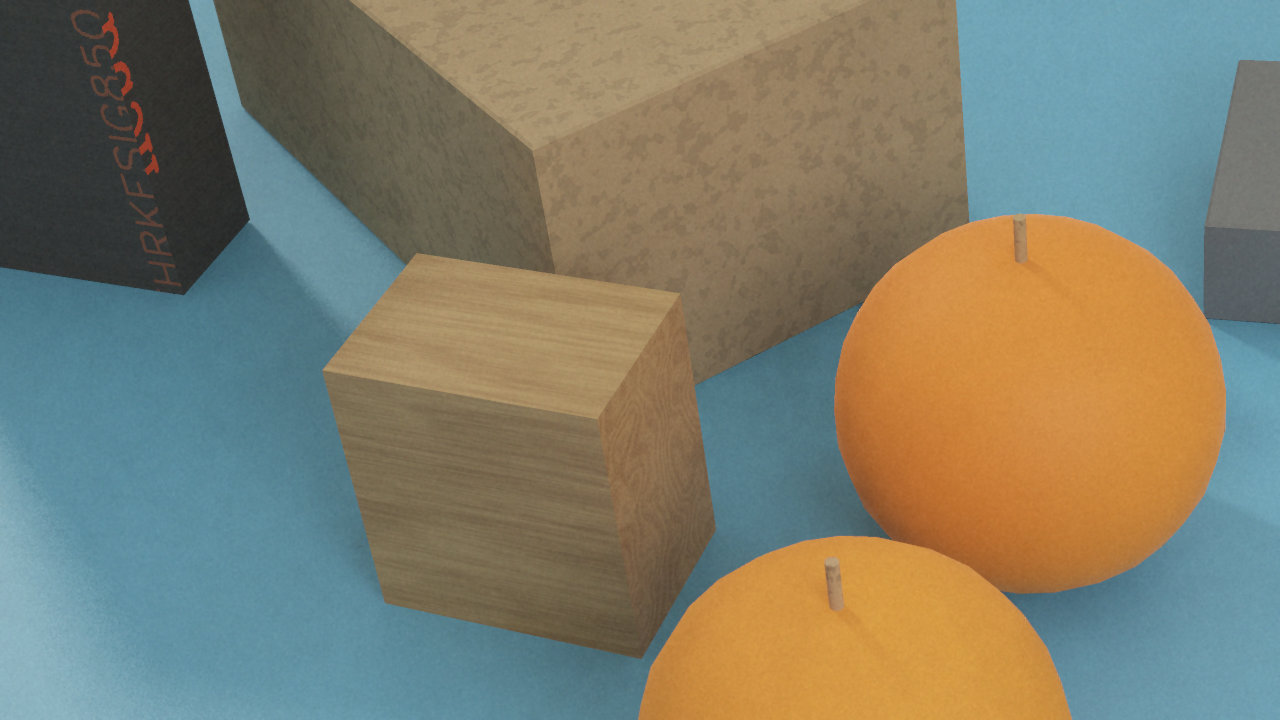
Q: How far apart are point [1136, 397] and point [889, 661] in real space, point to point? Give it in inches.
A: A straight line from point [1136, 397] to point [889, 661] would be 3.7 inches long.
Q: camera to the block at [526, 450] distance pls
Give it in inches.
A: From where the picture was taken, the block at [526, 450] is about 19.0 inches away.
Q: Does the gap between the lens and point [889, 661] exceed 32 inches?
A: No
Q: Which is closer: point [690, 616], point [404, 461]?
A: Checking point [690, 616] against point [404, 461], the one with less depth is point [690, 616].
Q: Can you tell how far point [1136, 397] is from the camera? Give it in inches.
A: The camera's distance to point [1136, 397] comes out to 18.3 inches.
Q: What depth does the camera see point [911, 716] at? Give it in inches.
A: From where the picture was taken, point [911, 716] is about 15.6 inches away.
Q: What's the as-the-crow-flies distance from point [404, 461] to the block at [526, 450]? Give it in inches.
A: The 3D distance between point [404, 461] and the block at [526, 450] comes to 1.2 inches.
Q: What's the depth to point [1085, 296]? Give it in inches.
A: Point [1085, 296] lies at roughly 18.5 inches from the camera.
